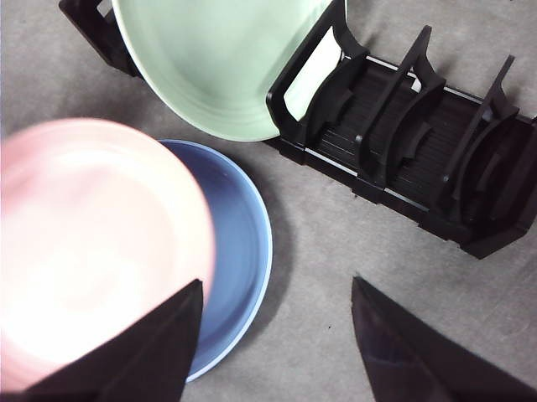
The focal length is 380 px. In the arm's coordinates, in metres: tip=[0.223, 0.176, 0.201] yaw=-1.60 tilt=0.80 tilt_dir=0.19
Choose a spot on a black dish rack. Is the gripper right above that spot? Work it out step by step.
Black dish rack: at (431, 151)
Where the gripper would land: (324, 331)
Gap right in the image: about 0.094 m
Gap up in the image: about 0.139 m
Image right, in the arm's axes = (cos(yaw), sin(yaw)) = (cos(-1.60), sin(-1.60)) = (-0.029, -1.000)
Image up, in the arm's axes = (-sin(yaw), cos(yaw)) = (1.000, -0.029)
Move = gap right * image right + gap up * image up = 0.094 * (-0.029, -1.000) + 0.139 * (1.000, -0.029) = (0.136, -0.098) m
Goal = tip + move = (0.223, 0.176) + (0.136, -0.098) = (0.359, 0.078) m
Length of the move = sqrt(0.136^2 + (-0.098)^2) = 0.168 m
Lined up (within 0.02 m)? 0.168 >= 0.02, so no
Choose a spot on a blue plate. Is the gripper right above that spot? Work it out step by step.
Blue plate: at (243, 232)
Where the gripper would land: (324, 331)
Gap right in the image: about -0.061 m
Gap up in the image: about 0.076 m
Image right, in the arm's axes = (cos(yaw), sin(yaw)) = (cos(-1.60), sin(-1.60)) = (-0.029, -1.000)
Image up, in the arm's axes = (-sin(yaw), cos(yaw)) = (1.000, -0.029)
Move = gap right * image right + gap up * image up = -0.061 * (-0.029, -1.000) + 0.076 * (1.000, -0.029) = (0.078, 0.059) m
Goal = tip + move = (0.223, 0.176) + (0.078, 0.059) = (0.301, 0.235) m
Length of the move = sqrt(0.078^2 + 0.059^2) = 0.098 m
Lined up (within 0.02 m)? 0.098 >= 0.02, so no
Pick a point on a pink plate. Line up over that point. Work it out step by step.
Pink plate: at (106, 225)
Where the gripper would land: (324, 331)
Gap right in the image: about -0.146 m
Gap up in the image: about 0.067 m
Image right, in the arm's axes = (cos(yaw), sin(yaw)) = (cos(-1.60), sin(-1.60)) = (-0.029, -1.000)
Image up, in the arm's axes = (-sin(yaw), cos(yaw)) = (1.000, -0.029)
Move = gap right * image right + gap up * image up = -0.146 * (-0.029, -1.000) + 0.067 * (1.000, -0.029) = (0.071, 0.144) m
Goal = tip + move = (0.223, 0.176) + (0.071, 0.144) = (0.294, 0.320) m
Length of the move = sqrt(0.071^2 + 0.144^2) = 0.161 m
Lined up already (within 0.02 m)? 0.161 >= 0.02, so no
